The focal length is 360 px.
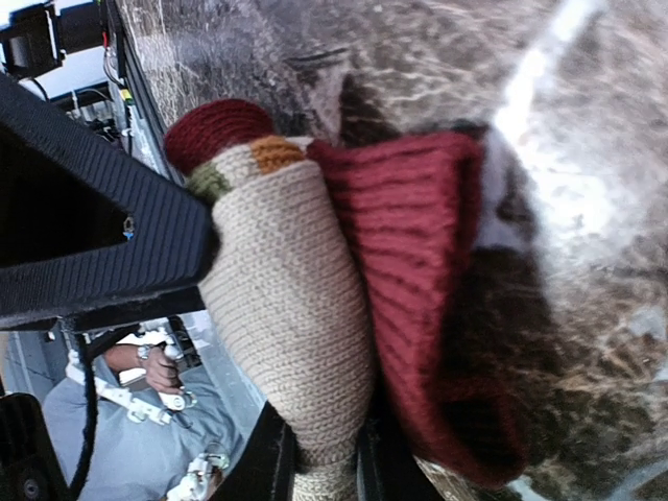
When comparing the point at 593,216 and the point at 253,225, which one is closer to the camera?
the point at 593,216

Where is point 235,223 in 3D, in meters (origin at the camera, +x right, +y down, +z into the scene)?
(-0.016, -0.005, 0.062)

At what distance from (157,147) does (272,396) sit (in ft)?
0.866

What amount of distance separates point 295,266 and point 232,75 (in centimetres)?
7.6

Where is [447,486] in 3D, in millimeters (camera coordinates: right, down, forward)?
(36, 68, 84)

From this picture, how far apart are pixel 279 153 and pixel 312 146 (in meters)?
0.011

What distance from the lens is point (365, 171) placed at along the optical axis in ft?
0.200

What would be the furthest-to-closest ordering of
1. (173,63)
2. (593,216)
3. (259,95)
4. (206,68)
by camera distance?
(173,63) > (206,68) > (259,95) > (593,216)

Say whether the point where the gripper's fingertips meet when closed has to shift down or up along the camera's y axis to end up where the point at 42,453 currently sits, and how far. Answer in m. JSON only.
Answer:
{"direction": "down", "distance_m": 0.042}

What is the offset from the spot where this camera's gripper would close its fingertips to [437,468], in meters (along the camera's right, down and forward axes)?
(0.031, 0.030, 0.003)

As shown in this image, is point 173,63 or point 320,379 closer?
point 320,379

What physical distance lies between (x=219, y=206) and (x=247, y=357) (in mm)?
29

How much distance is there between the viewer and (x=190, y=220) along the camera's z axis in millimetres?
63

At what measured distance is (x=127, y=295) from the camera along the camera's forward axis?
6.0 cm

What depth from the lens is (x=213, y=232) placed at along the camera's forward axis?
0.209ft

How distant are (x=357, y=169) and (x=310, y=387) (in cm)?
4.0

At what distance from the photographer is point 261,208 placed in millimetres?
61

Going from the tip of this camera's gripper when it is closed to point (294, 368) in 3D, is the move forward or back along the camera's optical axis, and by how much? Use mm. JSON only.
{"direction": "back", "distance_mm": 19}

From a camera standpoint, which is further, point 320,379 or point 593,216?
point 320,379

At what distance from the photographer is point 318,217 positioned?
2.49 inches

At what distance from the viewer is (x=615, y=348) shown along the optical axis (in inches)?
1.41

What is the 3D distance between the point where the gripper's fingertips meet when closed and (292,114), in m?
0.064

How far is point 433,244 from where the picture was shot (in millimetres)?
51

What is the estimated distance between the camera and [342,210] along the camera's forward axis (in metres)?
0.068

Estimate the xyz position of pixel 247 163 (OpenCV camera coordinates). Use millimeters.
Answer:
(-14, -16, 62)

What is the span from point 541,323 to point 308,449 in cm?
4.7

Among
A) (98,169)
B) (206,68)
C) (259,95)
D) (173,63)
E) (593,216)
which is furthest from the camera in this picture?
(173,63)
